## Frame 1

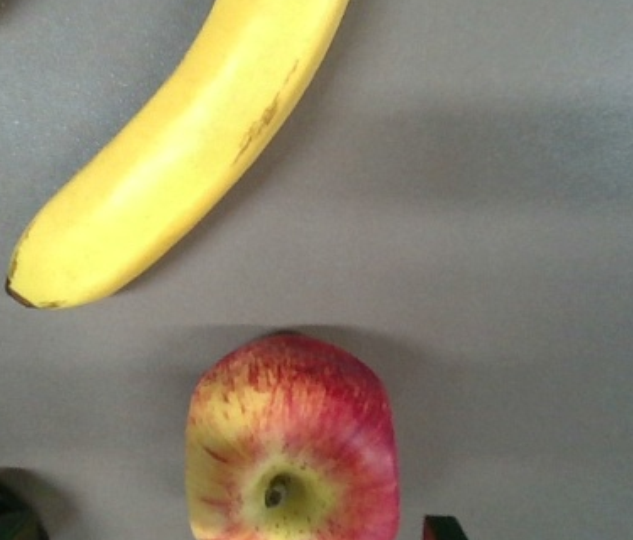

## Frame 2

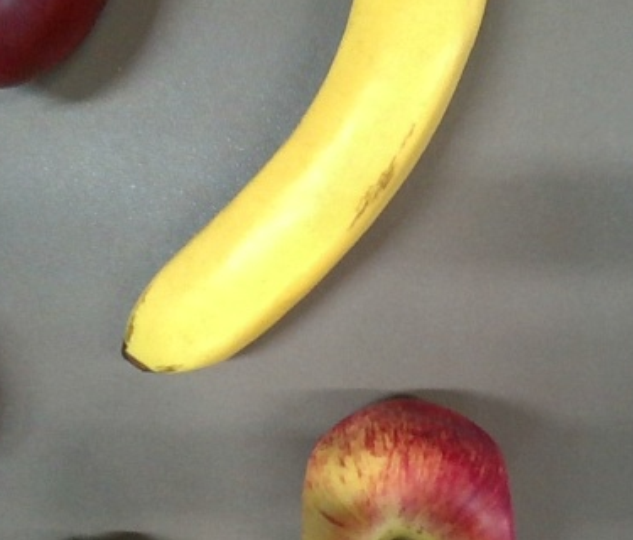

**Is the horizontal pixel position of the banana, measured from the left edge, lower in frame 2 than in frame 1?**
No

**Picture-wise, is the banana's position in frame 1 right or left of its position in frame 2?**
Left

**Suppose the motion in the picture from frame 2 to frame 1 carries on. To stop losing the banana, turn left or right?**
Left

